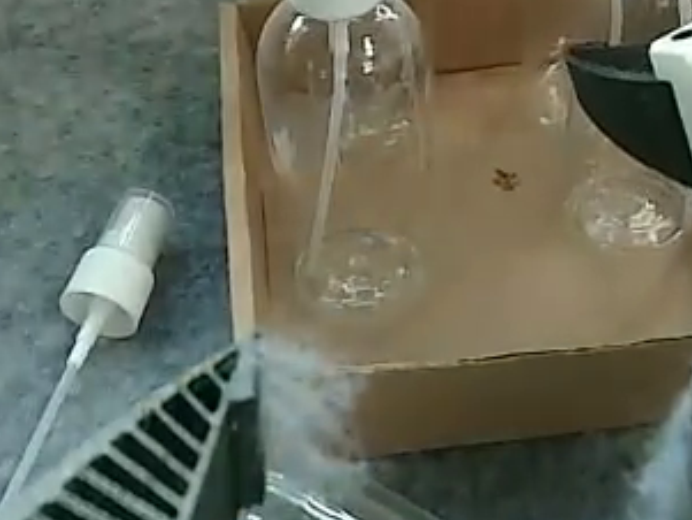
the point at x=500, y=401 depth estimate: 24.6 centimetres
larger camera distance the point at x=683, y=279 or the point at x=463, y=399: The point at x=683, y=279
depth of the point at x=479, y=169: 33.0 centimetres
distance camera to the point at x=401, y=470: 26.2 centimetres
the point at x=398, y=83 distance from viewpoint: 23.8 centimetres
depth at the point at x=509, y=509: 25.4 centimetres
